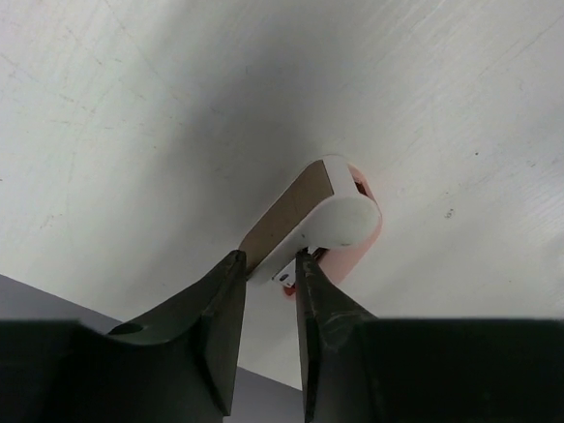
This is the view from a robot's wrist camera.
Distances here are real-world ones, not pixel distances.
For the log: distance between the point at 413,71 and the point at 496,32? 29 mm
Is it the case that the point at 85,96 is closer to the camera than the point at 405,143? Yes
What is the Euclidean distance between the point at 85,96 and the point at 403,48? 108 mm
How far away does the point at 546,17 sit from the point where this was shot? 124 mm
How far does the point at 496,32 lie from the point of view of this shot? 126 mm
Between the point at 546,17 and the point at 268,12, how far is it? 91 mm
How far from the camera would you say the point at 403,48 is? 127 mm
